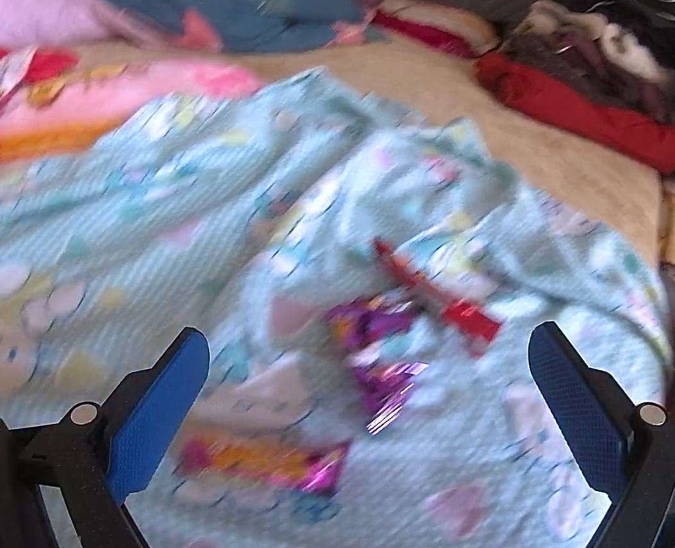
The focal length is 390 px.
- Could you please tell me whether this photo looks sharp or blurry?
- The photo looks rather blurry.
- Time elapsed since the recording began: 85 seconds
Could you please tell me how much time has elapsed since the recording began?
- 85 seconds have elapsed since the recording began.
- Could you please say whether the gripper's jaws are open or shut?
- Open
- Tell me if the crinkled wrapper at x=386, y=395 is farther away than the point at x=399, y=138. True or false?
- false
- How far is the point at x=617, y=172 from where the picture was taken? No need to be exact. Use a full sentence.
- The point at x=617, y=172 lies at roughly 581 millimeters from the camera.
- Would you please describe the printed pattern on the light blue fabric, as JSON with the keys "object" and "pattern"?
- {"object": "light blue fabric", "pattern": "pastel cartoon characters and hearts"}
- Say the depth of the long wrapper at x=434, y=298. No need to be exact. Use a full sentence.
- The camera sees the long wrapper at x=434, y=298 at a depth of 254 millimeters.
